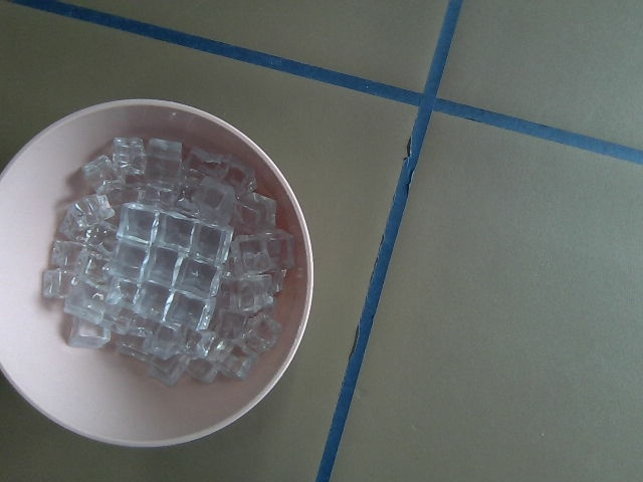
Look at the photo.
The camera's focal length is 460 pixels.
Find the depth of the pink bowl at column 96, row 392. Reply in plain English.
The pink bowl at column 96, row 392 has a depth from the camera of 30.6 centimetres.
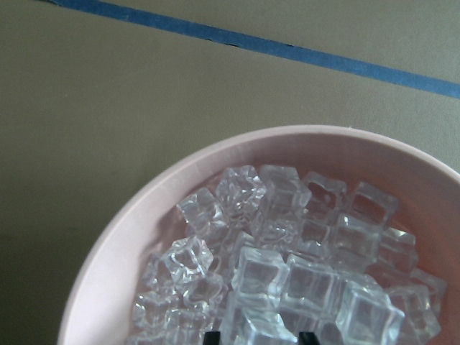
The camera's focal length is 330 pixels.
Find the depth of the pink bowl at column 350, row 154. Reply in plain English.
The pink bowl at column 350, row 154 has a depth from the camera of 15.2 centimetres.
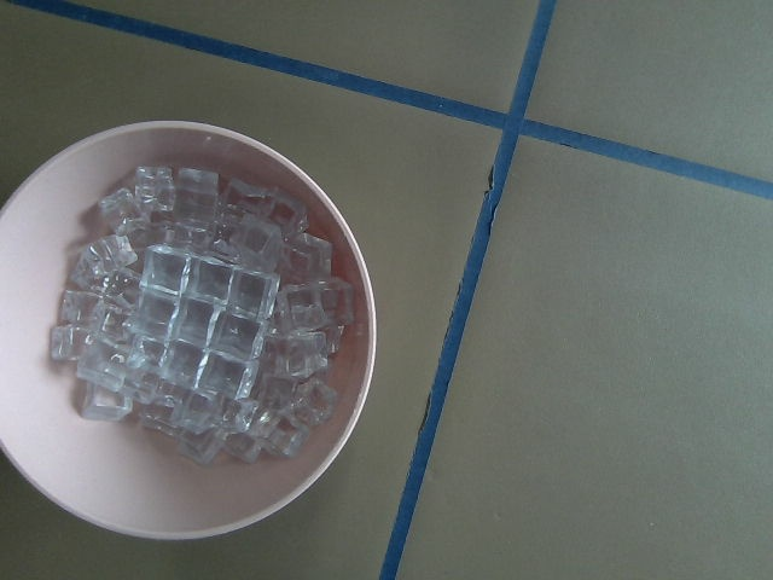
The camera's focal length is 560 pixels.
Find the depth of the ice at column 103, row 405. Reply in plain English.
The ice at column 103, row 405 has a depth from the camera of 31.9 centimetres.
